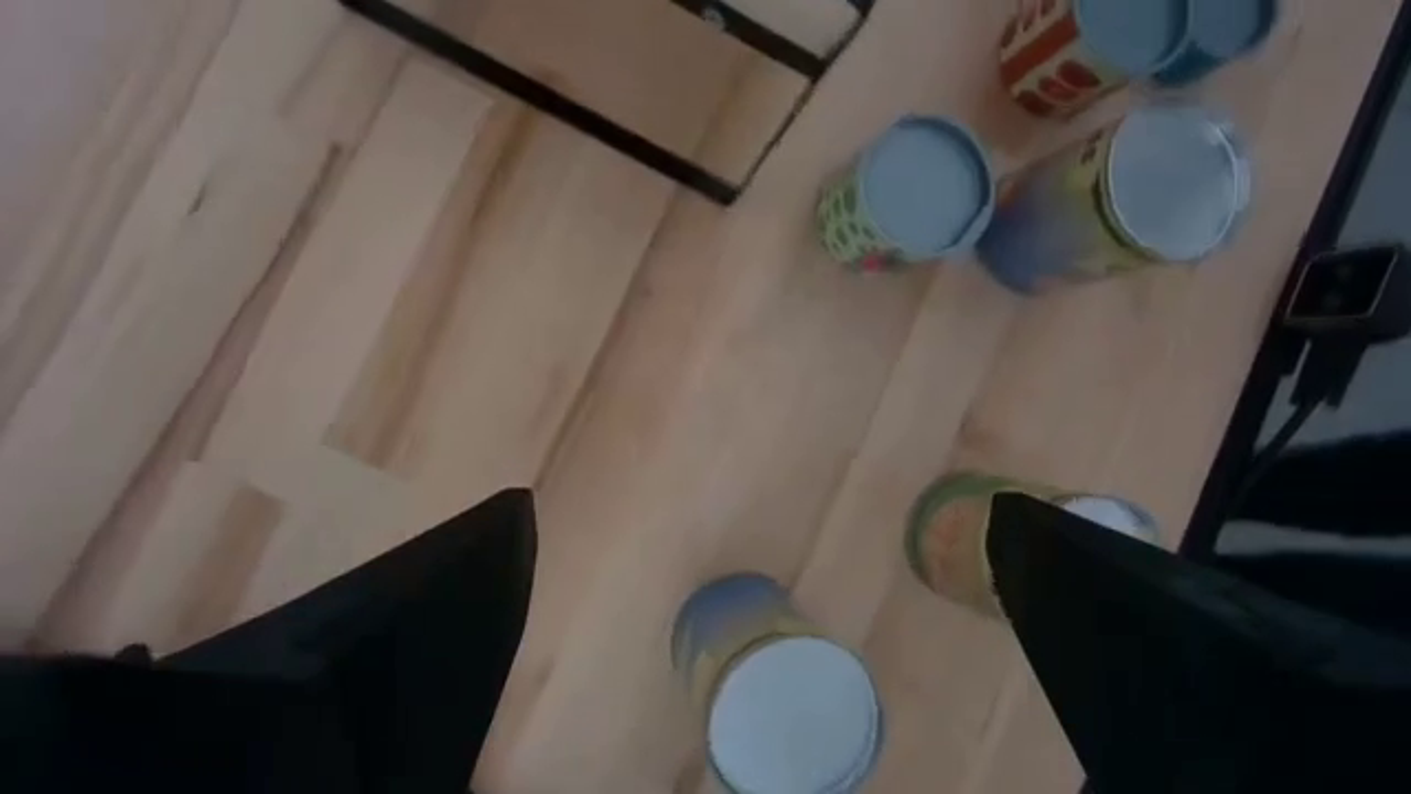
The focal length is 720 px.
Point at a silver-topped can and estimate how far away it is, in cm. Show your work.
Pixel: (1125, 206)
Endpoints: (1099, 130), (1125, 273)
Apparent size = sqrt((1125 - 1099)^2 + (273 - 130)^2) = 145 px
Physical size ≈ 6.0 cm
Depth = focal length * physical size / apparent size = 720 * 6.0 / 145 = 29.8 cm
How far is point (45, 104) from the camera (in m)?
0.298
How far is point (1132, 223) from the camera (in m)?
0.282
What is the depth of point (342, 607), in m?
0.066
